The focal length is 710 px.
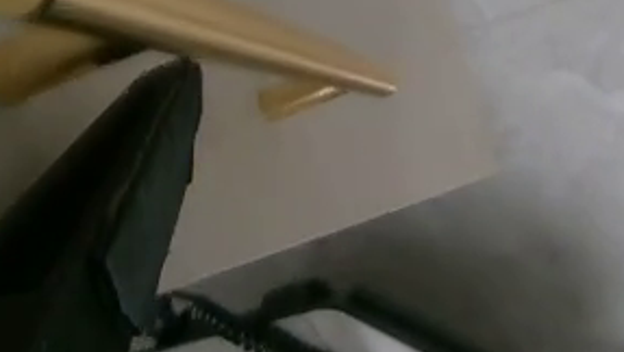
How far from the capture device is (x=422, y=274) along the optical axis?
0.822 metres

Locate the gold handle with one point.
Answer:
(166, 33)

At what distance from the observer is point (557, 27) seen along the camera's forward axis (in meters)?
0.754

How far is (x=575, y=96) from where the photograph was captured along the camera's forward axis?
750 millimetres

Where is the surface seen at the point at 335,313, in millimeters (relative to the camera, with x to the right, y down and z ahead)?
(21, 109, 588)

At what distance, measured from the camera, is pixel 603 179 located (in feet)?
2.439

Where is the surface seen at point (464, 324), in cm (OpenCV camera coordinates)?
(17.3, 16.7, 80.9)

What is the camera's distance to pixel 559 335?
30.30 inches

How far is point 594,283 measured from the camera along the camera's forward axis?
0.752m

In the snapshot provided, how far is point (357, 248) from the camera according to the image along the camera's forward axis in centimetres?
84.9

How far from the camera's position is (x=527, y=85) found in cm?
76.9
